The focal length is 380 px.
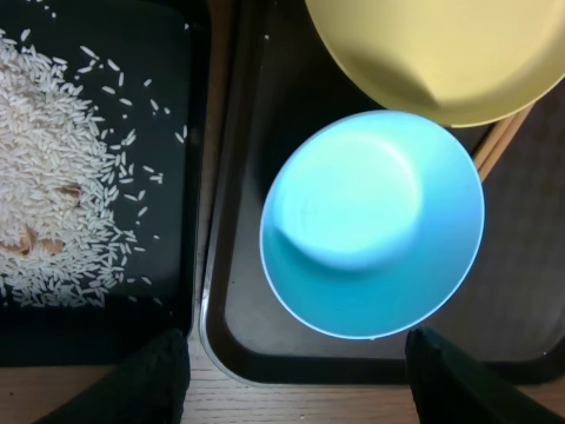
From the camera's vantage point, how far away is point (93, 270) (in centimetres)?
21.9

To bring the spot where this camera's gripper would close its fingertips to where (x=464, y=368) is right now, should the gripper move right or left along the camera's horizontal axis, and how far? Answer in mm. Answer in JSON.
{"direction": "right", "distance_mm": 31}

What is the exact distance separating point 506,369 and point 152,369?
0.31m

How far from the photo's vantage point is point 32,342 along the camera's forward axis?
20.0 centimetres

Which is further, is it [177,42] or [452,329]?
[452,329]

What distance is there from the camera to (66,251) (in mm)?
212

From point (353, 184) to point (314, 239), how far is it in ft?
0.14

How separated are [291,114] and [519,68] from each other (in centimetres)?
14.5

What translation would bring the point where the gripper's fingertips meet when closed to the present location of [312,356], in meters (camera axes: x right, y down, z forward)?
(0.019, 0.065, 0.166)

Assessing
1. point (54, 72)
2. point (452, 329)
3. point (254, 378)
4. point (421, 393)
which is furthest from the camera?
point (452, 329)

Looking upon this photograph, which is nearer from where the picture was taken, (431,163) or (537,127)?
(431,163)

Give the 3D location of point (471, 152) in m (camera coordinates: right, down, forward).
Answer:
(0.122, -0.038, 0.241)

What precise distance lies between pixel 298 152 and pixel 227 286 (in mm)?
104

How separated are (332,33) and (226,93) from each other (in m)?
0.07

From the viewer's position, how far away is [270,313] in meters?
0.25

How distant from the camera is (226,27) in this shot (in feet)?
0.65

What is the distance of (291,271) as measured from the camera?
223 millimetres

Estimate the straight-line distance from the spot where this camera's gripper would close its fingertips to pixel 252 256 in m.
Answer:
0.14

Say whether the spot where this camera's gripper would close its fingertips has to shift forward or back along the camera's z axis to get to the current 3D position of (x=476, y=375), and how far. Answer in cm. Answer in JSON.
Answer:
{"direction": "back", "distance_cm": 2.9}

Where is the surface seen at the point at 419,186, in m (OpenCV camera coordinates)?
(0.083, -0.015, 0.230)

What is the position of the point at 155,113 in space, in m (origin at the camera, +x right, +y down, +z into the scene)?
(-0.066, -0.052, 0.203)

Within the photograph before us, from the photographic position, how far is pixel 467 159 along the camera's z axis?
19.0 cm

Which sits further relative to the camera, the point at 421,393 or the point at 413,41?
the point at 413,41

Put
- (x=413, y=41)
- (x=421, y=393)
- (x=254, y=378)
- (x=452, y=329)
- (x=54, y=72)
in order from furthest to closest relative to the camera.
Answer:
(x=452, y=329)
(x=254, y=378)
(x=413, y=41)
(x=54, y=72)
(x=421, y=393)

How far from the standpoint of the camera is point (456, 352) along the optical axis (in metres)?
0.07

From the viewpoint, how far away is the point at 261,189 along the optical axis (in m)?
0.22

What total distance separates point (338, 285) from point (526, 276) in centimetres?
15.0
